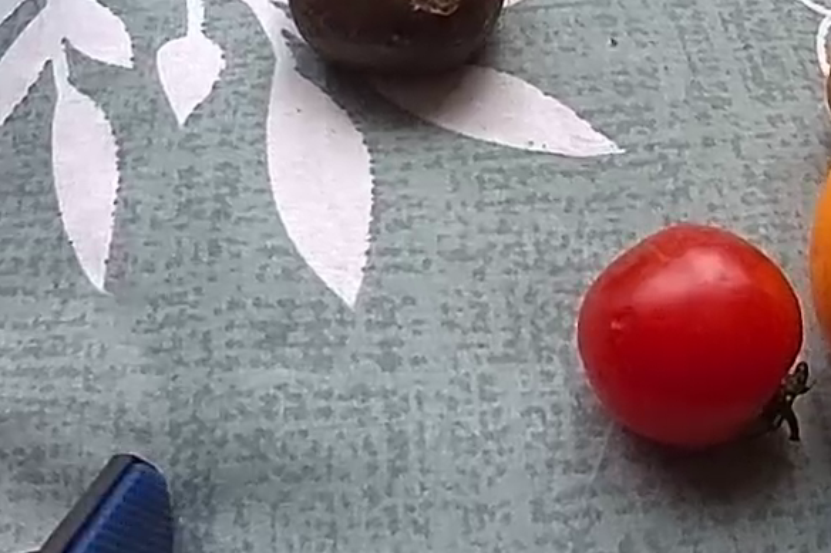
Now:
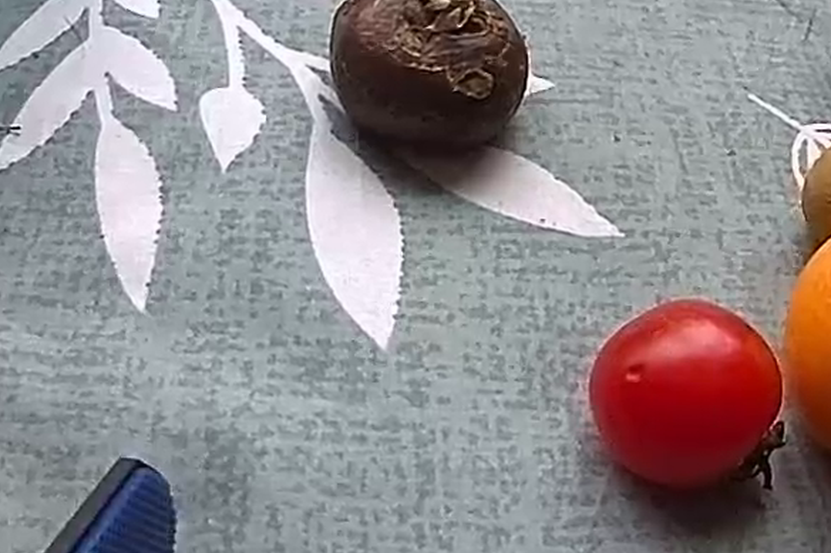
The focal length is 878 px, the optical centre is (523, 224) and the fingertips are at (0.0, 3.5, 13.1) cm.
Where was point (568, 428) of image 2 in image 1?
[563, 381]
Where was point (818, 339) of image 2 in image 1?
out of view
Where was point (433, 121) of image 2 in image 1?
[399, 45]
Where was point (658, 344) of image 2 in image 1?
[652, 283]
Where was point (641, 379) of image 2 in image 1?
[630, 326]
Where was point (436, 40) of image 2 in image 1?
out of view
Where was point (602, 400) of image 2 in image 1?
[591, 351]
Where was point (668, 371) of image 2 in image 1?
[664, 314]
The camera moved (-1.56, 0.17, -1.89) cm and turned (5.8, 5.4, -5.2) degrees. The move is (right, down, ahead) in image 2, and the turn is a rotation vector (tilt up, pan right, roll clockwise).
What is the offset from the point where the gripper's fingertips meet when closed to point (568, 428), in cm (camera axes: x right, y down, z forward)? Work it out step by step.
Same point in image 1: (563, 381)
Lens distortion: small
Corrected for the turn = (563, 381) rotated by (-5.8, -5.4, 5.2) degrees = (461, 474)
Disparity in x = 461 - 568 = -107 px
Pixels from centre = 461 - 523 = -62 px
Depth = (focal length × move right - pixels from centre × move ahead) / disparity = (878 × (-1.56) - (-62) × (-1.89)) / (-107) = (-1369.68 - 117.18) / (-107) = -1486.86 / (-107) = 13.9 cm
Right of the camera = (x - centre x) × depth / focal length = (568 - 523) × 13.9 / 878 = 0.7 cm
Down from the camera = (y - centre y) × depth / focal length = (428 - 224) × 13.9 / 878 = 3.2 cm
From the fingertips = (right, down, depth) - fingertips = (0.7, 3.2, 13.9) - (0.0, 3.5, 13.1) = (0.7, -0.3, 0.8) cm
Would the fingertips close on that exact spot? maybe
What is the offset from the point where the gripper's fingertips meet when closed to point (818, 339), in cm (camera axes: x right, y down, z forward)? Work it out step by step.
Same point in image 1: out of view, so can't triangulate
Depth by eye ≈ 13.2 cm
Right of the camera ≈ 4.7 cm
Down from the camera ≈ 1.8 cm
From the fingertips = (right, down, depth) - fingertips = (4.7, 1.8, 13.2) - (0.0, 3.5, 13.1) = (4.7, -1.7, 0.1) cm
Would the fingertips close on that exact spot? maybe
